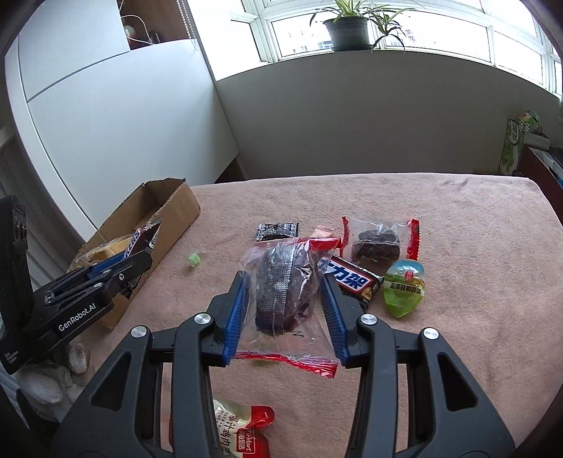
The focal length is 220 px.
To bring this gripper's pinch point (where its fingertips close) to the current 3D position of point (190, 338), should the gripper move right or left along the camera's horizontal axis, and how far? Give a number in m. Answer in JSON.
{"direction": "left", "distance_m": 0.034}

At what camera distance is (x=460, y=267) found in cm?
16.2

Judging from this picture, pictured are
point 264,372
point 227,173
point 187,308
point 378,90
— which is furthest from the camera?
point 227,173

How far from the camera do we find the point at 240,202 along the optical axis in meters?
0.337

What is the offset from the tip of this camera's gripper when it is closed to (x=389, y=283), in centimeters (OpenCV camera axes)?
(9.3, 1.7, 4.0)

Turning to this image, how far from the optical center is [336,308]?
0.275 ft

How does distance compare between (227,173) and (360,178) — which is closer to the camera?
(360,178)

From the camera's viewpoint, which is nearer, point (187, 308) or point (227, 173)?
point (187, 308)

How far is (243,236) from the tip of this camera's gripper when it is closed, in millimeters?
161

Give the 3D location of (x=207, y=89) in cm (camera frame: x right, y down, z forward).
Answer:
(-26.7, -46.7, 62.7)

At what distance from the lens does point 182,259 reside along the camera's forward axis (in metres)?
0.276

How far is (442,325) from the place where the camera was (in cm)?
13.2

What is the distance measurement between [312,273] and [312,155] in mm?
734

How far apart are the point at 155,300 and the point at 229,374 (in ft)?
0.475

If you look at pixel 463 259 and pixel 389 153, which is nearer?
pixel 463 259

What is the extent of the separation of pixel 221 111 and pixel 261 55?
748mm

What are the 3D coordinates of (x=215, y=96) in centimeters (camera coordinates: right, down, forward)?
(-25.0, -46.5, 67.6)

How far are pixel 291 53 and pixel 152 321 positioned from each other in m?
1.539

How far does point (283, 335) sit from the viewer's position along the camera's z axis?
85 millimetres

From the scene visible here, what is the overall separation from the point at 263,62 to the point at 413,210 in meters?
1.349

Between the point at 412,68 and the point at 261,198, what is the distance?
62.5 centimetres

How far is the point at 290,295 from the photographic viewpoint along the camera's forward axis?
9.2cm

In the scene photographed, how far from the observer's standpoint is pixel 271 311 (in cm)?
8.8

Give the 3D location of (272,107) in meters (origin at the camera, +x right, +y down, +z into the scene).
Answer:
(-0.036, -0.401, 0.684)

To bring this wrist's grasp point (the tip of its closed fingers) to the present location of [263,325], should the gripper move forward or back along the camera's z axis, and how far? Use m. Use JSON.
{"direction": "back", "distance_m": 0.042}

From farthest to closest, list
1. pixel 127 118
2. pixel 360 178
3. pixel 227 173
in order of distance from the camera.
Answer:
pixel 227 173 → pixel 127 118 → pixel 360 178

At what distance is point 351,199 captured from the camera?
27.9cm
